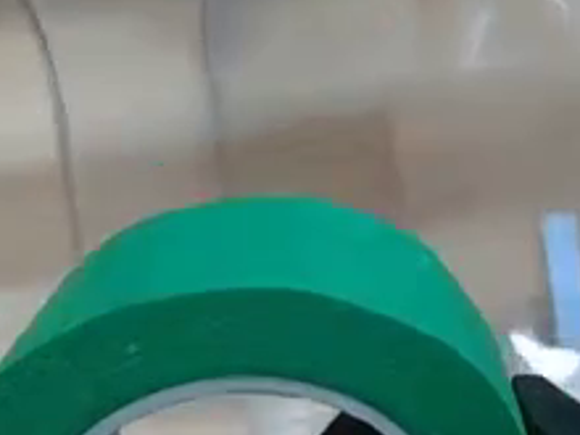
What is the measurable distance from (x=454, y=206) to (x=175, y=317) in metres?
0.167

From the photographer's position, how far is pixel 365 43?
239mm

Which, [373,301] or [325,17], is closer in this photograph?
[373,301]

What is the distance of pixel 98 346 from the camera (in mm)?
82

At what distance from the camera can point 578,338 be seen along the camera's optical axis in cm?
23.3

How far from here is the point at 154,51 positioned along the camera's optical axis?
0.249 m

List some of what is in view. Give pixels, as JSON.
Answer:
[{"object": "green tape roll", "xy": [257, 407]}]

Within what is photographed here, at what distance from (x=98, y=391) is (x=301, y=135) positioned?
0.165 meters

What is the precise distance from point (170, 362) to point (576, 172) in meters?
0.177

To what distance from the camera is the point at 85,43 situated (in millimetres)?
251

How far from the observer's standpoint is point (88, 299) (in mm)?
86

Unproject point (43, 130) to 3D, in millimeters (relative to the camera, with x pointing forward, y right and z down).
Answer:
(254, -69, -24)

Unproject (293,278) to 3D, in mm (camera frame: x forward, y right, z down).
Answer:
(80, 1, 6)

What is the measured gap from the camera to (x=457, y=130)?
236mm

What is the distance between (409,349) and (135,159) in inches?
7.15

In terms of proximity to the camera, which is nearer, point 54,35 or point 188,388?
point 188,388

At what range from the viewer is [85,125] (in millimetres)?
252
